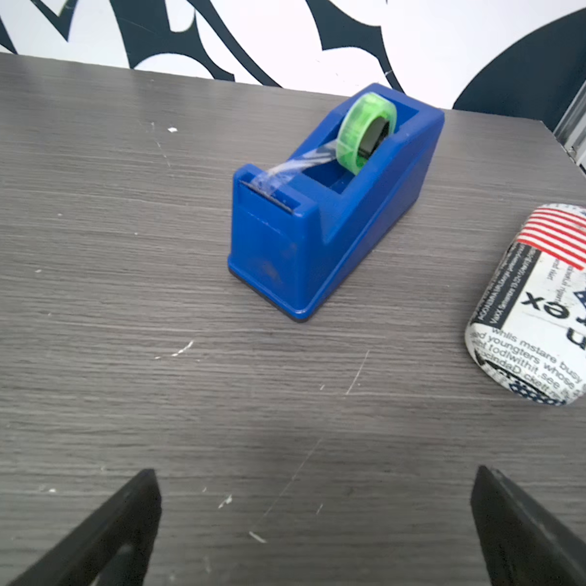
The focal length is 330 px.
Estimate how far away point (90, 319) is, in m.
0.175
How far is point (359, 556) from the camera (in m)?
0.127
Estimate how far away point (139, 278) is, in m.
0.195
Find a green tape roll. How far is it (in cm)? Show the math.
Location: (368, 123)
Endpoints: (338, 159), (388, 100)
Size in the image = sqrt((388 - 338)^2 + (159 - 100)^2) = 77 px
Physical size: about 4.5 cm
Depth = focal length * physical size / size in the image = 330 * 4.5 / 77 = 19.3 cm
